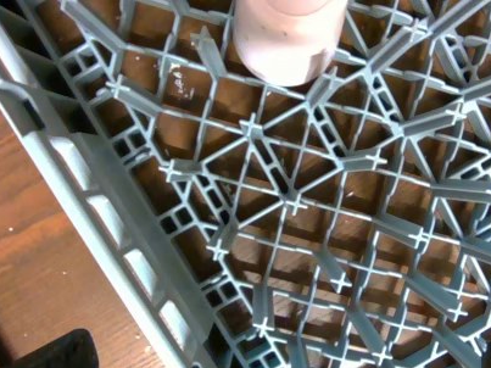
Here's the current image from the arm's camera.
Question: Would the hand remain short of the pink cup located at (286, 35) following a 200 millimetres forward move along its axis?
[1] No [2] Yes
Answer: 1

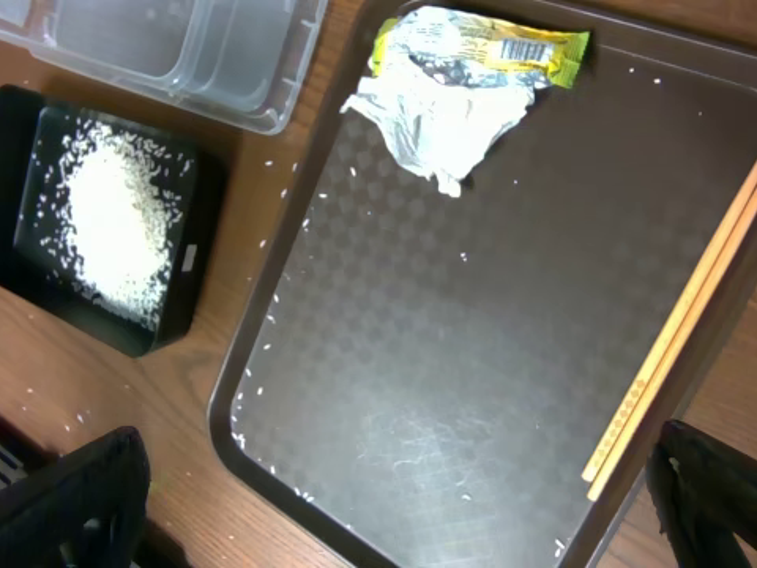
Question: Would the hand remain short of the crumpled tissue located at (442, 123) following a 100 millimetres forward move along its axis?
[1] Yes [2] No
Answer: 1

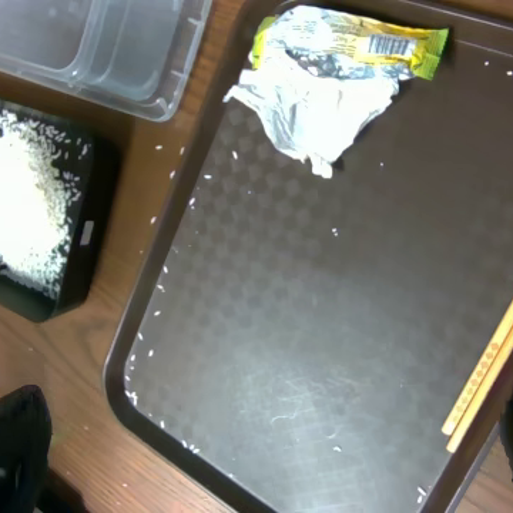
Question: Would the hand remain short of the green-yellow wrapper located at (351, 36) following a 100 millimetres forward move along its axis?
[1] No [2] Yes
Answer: 2

